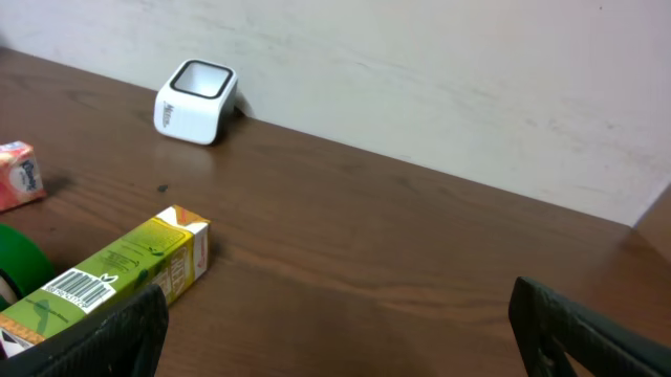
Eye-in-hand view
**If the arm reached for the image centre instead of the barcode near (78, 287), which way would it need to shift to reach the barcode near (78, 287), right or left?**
Left

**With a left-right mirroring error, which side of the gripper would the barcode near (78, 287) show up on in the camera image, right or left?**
Right

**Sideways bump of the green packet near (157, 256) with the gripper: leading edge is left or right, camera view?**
Left

